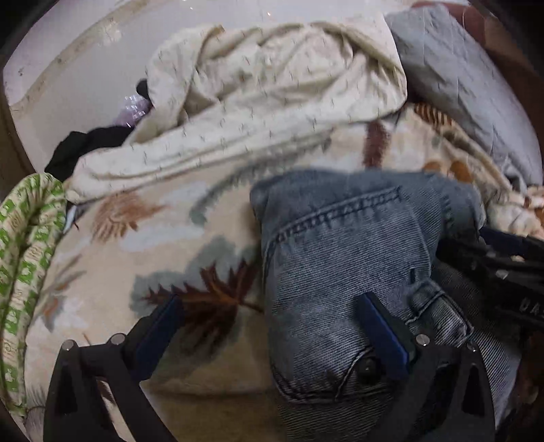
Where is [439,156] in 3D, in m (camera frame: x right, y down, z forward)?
(0.298, -0.135, 0.254)

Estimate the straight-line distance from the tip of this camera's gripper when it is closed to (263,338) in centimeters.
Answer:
3.8

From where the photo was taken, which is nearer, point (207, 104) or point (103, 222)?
point (103, 222)

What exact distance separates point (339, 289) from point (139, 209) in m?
0.28

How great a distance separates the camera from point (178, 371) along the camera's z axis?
114mm

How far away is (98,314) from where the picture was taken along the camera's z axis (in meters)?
0.15

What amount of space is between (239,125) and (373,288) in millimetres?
338

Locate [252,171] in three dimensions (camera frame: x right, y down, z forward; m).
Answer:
(-0.021, -0.084, 0.275)

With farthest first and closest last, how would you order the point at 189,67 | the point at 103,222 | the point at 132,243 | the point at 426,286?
the point at 189,67, the point at 103,222, the point at 132,243, the point at 426,286

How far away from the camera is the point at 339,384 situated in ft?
0.25

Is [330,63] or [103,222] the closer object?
[103,222]

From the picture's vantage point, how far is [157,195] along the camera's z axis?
0.27 m

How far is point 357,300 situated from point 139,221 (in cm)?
26.2

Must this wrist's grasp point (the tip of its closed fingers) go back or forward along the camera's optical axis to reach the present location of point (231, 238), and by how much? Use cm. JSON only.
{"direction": "forward", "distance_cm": 6.8}

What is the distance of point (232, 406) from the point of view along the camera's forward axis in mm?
97

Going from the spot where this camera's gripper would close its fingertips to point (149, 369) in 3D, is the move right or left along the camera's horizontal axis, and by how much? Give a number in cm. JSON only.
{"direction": "left", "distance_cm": 4.9}

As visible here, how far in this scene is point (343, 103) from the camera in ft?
1.09

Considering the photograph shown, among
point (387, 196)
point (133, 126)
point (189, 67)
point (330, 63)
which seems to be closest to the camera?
point (387, 196)

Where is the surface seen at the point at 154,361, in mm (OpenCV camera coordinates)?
(-49, 55, 68)

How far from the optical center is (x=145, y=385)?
10.3 cm

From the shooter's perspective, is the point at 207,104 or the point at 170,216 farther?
the point at 207,104

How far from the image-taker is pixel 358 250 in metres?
0.11

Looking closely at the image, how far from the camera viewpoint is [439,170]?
0.23 meters

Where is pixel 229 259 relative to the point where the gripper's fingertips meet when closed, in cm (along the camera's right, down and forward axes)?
(-3.4, -1.1, 5.2)

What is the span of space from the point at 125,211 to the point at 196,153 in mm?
147

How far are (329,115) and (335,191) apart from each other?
0.27m

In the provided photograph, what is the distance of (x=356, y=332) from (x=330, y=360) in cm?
1.9
